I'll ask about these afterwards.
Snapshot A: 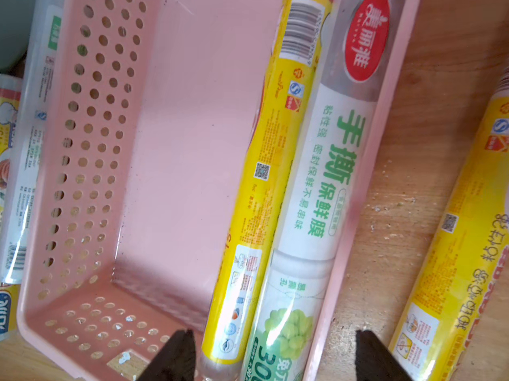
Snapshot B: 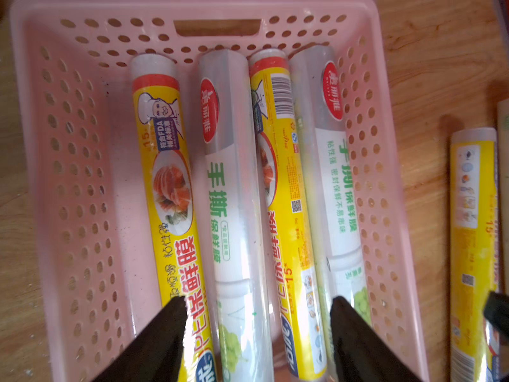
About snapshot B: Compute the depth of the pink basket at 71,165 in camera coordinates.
15.6 centimeters
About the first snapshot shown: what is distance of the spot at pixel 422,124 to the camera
19.4 centimeters
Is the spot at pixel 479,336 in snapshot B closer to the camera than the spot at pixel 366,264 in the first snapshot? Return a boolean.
false
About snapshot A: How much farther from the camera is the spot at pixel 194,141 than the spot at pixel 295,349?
8.9 centimeters
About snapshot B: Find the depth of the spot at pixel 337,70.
20.4 centimeters
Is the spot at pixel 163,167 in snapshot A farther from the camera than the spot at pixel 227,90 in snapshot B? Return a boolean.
true
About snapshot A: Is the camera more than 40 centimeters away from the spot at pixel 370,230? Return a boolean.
false
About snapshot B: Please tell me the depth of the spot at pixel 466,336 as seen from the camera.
25.4 centimeters
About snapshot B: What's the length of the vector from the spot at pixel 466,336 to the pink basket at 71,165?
43.3 centimeters
